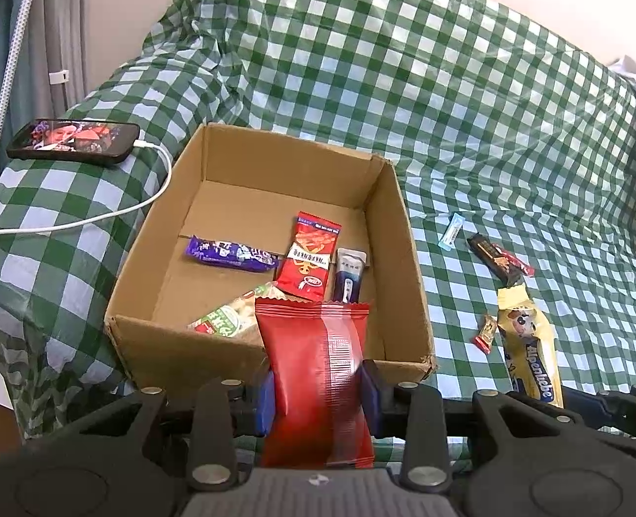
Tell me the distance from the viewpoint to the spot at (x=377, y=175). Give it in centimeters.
approx. 54.0 cm
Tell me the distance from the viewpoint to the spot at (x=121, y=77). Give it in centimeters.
approx. 47.8 cm
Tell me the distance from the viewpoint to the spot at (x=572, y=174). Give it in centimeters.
approx. 79.7 cm
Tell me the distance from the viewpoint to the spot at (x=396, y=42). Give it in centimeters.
approx. 66.6 cm
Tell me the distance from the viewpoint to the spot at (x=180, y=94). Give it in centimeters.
approx. 51.7 cm
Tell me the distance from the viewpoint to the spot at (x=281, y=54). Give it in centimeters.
approx. 67.4 cm
